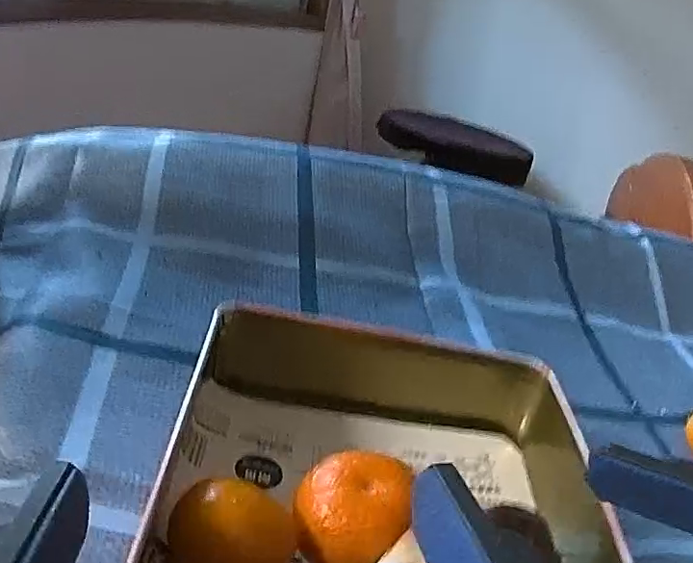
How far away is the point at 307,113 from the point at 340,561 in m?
2.48

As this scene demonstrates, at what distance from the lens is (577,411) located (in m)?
0.31

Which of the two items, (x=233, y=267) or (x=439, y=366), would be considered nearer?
(x=439, y=366)

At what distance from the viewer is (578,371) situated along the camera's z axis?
1.165 ft

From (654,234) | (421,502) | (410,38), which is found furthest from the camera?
(410,38)

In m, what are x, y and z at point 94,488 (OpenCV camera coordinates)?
(-0.089, 0.075, 0.191)

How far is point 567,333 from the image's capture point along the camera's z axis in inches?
15.42

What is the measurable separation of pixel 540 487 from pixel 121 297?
22.9 centimetres

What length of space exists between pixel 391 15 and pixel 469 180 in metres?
2.37

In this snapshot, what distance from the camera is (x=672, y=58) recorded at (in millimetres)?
2134

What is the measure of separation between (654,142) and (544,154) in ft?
1.69

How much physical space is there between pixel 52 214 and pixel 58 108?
1.03m

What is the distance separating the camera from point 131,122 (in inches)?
58.01

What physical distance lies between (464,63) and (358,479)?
2599mm

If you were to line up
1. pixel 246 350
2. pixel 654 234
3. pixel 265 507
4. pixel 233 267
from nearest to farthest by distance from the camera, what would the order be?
pixel 265 507, pixel 246 350, pixel 233 267, pixel 654 234

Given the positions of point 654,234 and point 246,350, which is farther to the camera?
point 654,234

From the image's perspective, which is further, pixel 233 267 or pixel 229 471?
pixel 233 267

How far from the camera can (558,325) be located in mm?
397

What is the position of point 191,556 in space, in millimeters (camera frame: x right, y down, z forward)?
(-43, 79, 153)

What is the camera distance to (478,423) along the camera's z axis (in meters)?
0.27

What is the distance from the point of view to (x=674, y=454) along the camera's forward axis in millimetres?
301

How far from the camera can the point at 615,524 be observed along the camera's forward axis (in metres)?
0.17

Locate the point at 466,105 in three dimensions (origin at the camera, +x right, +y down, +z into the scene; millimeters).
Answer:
(558, -790, 2563)
